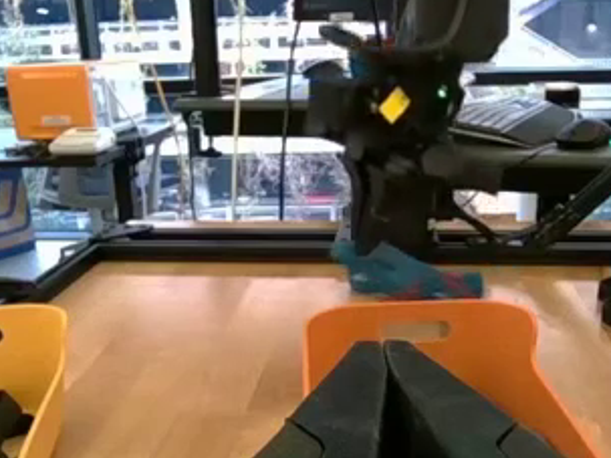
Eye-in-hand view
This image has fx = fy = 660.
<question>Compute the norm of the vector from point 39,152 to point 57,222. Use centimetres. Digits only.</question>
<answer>144</answer>
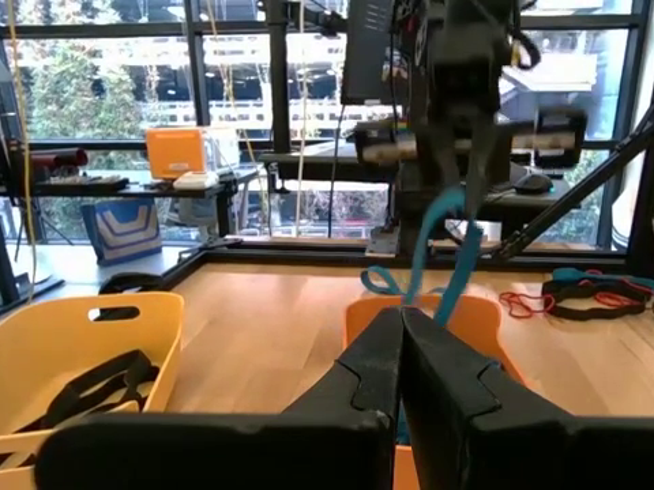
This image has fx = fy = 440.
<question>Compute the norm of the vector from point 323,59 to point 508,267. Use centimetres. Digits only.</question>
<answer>272</answer>
